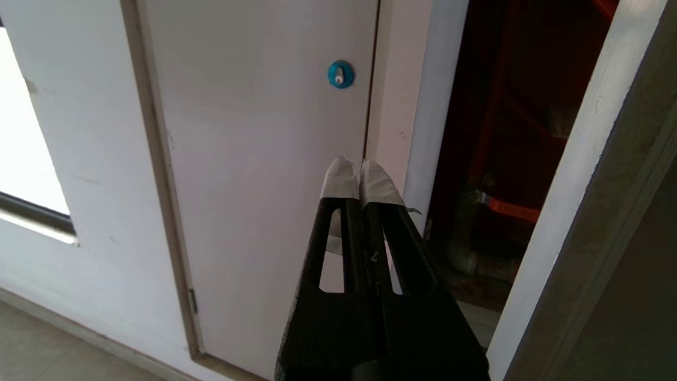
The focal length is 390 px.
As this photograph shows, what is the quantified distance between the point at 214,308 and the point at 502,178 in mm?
967

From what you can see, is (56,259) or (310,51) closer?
(310,51)

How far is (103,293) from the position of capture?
1.390 meters

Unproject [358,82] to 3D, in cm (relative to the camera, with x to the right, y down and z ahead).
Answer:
(3.7, -19.8, 71.9)

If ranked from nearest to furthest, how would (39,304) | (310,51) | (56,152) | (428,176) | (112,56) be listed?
(428,176), (310,51), (112,56), (56,152), (39,304)

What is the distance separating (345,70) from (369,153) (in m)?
0.169

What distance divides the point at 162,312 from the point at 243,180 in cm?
67.9

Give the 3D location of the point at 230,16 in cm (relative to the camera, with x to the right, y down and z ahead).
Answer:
(-21.1, -34.1, 75.1)

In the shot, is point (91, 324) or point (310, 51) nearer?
point (310, 51)

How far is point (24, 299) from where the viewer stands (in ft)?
5.505

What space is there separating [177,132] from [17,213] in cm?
98.5

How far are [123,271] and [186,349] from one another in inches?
13.90

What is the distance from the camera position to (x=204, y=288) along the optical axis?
1.190 metres

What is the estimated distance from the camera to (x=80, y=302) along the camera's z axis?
1494mm

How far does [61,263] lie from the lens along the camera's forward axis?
141.5 centimetres

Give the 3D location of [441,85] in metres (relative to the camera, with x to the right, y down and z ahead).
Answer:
(0.118, -0.121, 0.450)

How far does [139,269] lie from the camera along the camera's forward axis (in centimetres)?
123.1

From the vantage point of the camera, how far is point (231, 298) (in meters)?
1.163

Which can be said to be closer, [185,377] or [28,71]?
[28,71]

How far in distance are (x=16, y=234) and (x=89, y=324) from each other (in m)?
0.452

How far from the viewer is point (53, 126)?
3.479 feet

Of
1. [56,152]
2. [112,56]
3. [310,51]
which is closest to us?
[310,51]

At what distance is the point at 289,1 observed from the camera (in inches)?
27.48
